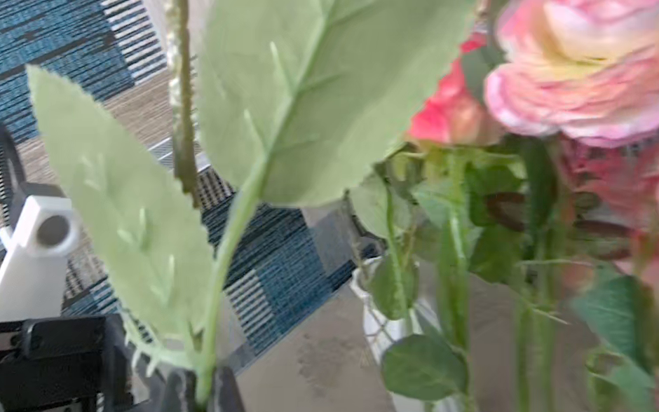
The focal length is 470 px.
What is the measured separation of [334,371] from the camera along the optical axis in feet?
2.642

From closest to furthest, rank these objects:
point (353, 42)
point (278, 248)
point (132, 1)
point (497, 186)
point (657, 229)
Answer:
point (353, 42), point (657, 229), point (497, 186), point (132, 1), point (278, 248)

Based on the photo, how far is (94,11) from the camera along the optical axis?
2.227 feet

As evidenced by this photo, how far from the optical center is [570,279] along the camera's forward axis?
0.899ft

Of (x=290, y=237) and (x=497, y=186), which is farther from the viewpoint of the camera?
(x=290, y=237)

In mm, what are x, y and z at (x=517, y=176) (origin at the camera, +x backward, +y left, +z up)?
(-261, -85, 15)

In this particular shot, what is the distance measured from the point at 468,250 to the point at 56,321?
23.8cm

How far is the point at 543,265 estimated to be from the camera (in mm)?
273

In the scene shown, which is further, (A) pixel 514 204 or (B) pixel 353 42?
(A) pixel 514 204

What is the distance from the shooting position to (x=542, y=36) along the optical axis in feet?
0.668

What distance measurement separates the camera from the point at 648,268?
0.252m

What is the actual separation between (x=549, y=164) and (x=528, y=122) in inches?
1.43

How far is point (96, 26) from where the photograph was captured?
0.684m

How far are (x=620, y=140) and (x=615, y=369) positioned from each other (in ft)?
0.335

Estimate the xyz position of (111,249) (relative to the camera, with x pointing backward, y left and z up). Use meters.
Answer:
(-0.087, 0.042, -0.008)

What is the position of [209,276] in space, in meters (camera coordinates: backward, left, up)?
(-0.087, 0.022, -0.012)

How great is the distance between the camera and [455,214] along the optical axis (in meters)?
0.263

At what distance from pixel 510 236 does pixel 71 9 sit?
69.3 centimetres

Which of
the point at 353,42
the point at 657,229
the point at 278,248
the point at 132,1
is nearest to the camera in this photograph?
the point at 353,42

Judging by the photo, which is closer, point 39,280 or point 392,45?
point 392,45

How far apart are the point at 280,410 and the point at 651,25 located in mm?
697

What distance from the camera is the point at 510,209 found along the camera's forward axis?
0.266 meters

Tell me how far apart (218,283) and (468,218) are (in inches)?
7.50
